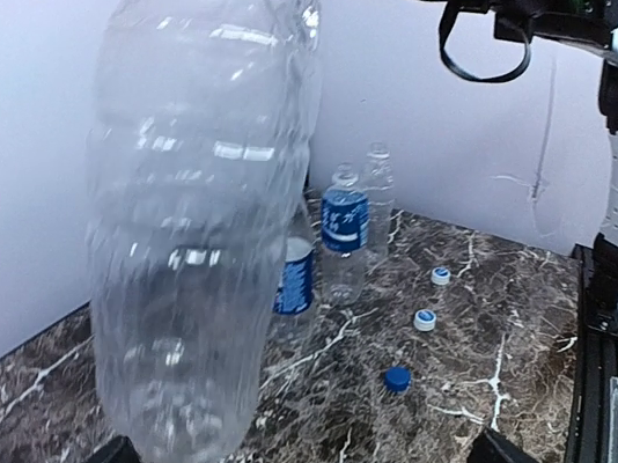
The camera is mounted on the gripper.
[request] Is the spot at (280,408) less than 210 millimetres away from where the picture was taken?
[reply] no
[request] Is the spot at (444,286) less than 1200 millimetres away from where the picture was taken?
[reply] yes
[request] Is the spot at (549,267) less than 300 millimetres away from where the picture was taken?
[reply] no
[request] Is the spot at (558,1) less than 400 millimetres away from where the picture was taken?
[reply] yes
[request] Is the spot at (177,243) less than 200 millimetres away from where the picture was taken?
[reply] yes
